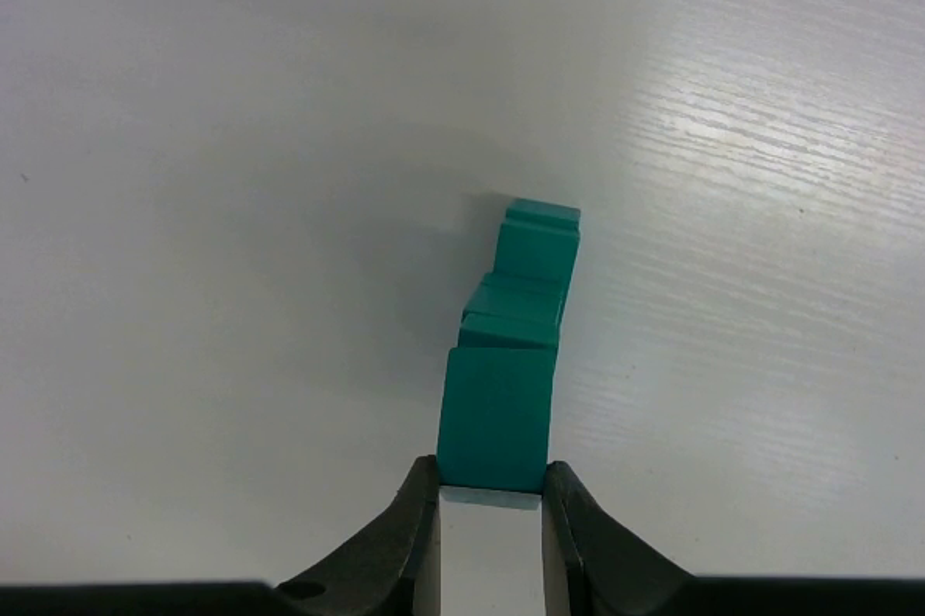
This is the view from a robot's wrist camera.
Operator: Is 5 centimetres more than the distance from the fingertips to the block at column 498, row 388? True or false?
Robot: True
